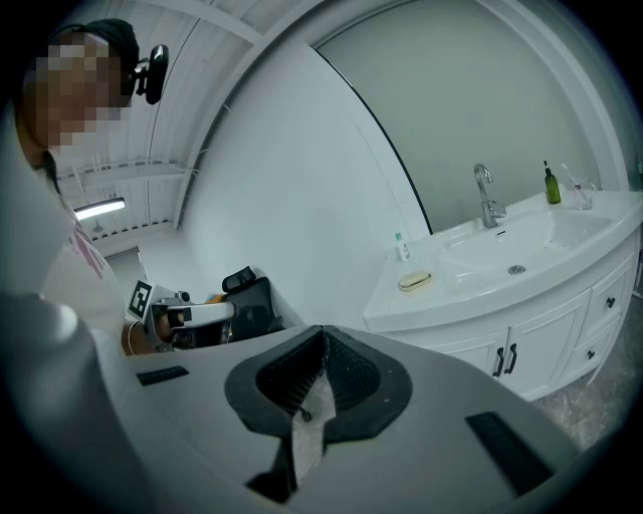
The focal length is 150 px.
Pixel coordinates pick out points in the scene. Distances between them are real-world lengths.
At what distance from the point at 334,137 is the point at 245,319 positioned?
1.509 meters

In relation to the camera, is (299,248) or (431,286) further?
(299,248)

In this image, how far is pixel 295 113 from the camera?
0.795m

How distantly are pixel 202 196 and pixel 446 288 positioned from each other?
263.3cm

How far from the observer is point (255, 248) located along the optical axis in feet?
4.364

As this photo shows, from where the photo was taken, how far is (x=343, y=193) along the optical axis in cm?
80.0

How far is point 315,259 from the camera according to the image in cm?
100.9

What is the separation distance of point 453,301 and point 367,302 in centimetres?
69.2

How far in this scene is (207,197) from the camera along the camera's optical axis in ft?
5.462

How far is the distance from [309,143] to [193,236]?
2801 mm

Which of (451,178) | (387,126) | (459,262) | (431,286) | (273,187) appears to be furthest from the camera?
(273,187)

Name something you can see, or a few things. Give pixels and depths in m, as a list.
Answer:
- soap [414, 282]: 0.397 m

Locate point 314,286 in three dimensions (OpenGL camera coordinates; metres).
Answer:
(-0.053, -0.240, -1.077)

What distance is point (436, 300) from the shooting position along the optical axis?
0.266 meters

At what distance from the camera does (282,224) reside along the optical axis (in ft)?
3.548

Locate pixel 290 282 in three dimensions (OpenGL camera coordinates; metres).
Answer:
(-0.254, -0.236, -1.197)

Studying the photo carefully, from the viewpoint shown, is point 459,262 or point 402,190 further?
point 402,190

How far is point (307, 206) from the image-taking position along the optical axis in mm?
934
